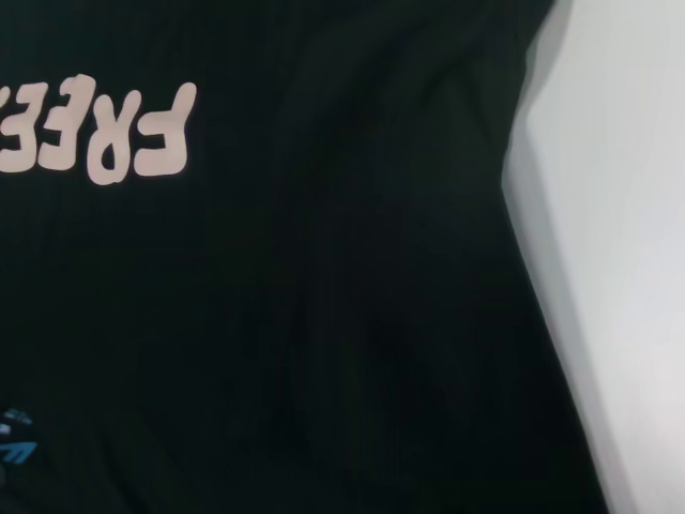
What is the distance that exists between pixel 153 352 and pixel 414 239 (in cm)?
13.3

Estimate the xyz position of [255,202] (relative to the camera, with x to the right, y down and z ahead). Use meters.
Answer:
(-0.041, -0.024, 0.282)

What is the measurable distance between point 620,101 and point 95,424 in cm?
25.7

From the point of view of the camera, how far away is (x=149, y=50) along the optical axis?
1.106 ft

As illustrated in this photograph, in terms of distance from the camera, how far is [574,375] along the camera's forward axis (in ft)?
0.68

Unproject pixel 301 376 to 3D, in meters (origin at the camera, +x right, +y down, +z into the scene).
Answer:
(-0.019, 0.046, 0.252)

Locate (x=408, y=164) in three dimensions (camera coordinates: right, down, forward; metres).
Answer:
(0.023, -0.036, 0.248)

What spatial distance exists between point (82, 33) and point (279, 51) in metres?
0.14

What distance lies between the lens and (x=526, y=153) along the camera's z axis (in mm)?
232

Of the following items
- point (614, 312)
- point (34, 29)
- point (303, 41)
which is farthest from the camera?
point (34, 29)

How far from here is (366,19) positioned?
0.27m

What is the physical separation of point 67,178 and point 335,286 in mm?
180

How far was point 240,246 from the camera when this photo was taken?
0.28 m

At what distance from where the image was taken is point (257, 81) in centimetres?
29.5

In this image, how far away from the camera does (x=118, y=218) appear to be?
12.68 inches

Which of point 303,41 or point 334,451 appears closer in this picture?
point 334,451

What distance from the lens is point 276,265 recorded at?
26.9 cm

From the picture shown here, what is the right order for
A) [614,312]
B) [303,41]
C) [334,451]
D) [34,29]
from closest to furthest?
1. [614,312]
2. [334,451]
3. [303,41]
4. [34,29]

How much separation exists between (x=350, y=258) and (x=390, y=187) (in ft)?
0.10

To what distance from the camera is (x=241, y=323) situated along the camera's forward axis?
27.2 cm

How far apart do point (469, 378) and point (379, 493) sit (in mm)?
52

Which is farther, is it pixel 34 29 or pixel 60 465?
pixel 34 29

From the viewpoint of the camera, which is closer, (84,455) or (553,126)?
(553,126)
